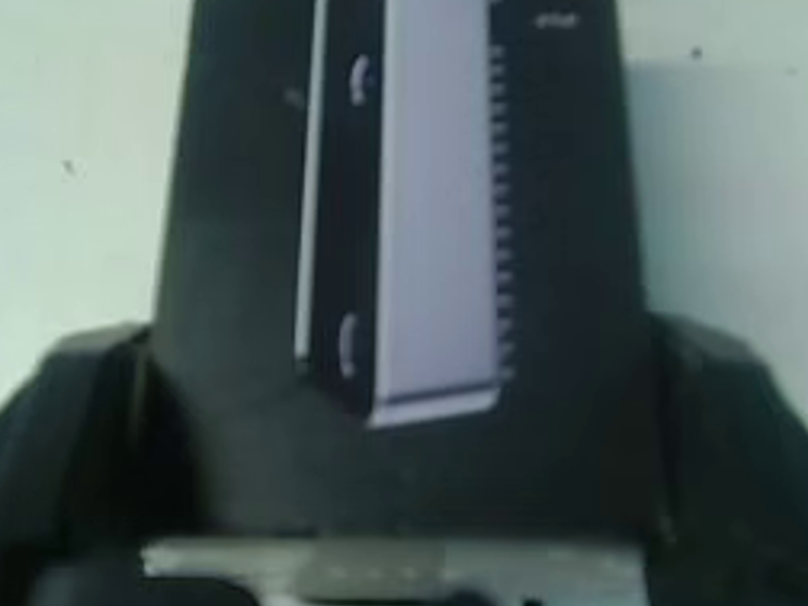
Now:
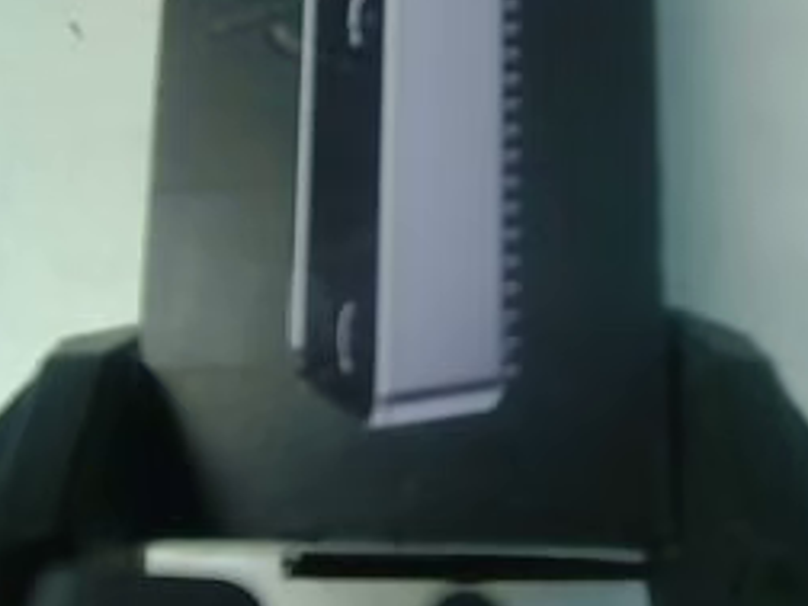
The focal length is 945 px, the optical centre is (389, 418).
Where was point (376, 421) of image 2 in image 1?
moved
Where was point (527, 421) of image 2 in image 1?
moved
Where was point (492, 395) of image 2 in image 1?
moved
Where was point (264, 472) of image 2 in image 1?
moved
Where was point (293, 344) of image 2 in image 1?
moved
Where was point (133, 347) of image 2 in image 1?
on the gripper
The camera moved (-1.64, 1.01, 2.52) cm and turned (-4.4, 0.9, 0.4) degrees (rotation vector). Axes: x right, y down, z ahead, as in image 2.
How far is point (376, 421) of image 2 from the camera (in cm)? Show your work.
Same point in image 1: it moved, so can't triangulate
Depth by eye ≈ 9.8 cm
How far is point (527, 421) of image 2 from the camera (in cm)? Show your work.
Same point in image 1: it moved, so can't triangulate
Depth by eye ≈ 9.8 cm
